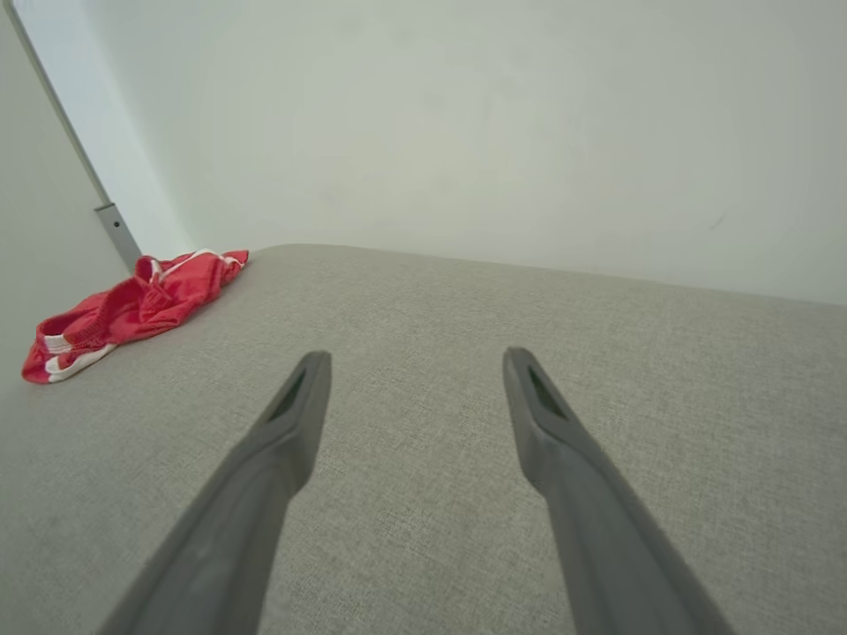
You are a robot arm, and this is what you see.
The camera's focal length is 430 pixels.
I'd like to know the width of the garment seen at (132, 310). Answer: 6.5 centimeters
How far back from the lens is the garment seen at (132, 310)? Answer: 42.4 centimeters
